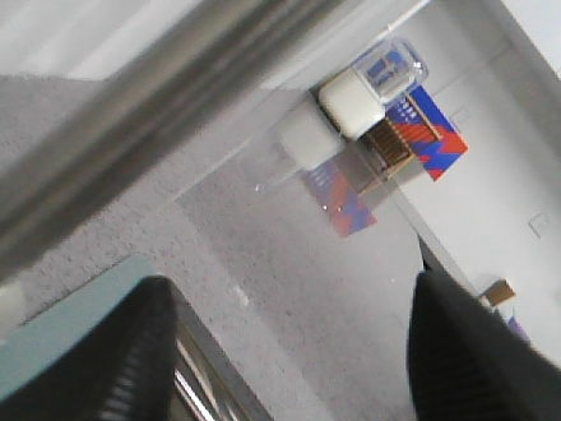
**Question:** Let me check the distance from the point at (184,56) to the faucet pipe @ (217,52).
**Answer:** approx. 0.7 centimeters

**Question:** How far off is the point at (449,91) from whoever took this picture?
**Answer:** approx. 265.5 centimeters

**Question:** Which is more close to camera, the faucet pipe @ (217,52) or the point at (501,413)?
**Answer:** the point at (501,413)

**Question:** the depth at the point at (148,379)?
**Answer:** approx. 9.8 centimeters

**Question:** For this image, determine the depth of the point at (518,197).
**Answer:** approx. 269.7 centimeters

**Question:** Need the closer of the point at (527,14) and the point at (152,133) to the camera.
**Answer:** the point at (152,133)

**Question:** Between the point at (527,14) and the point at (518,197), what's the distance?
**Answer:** approx. 82.5 centimeters

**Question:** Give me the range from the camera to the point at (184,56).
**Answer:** approx. 13.6 centimeters

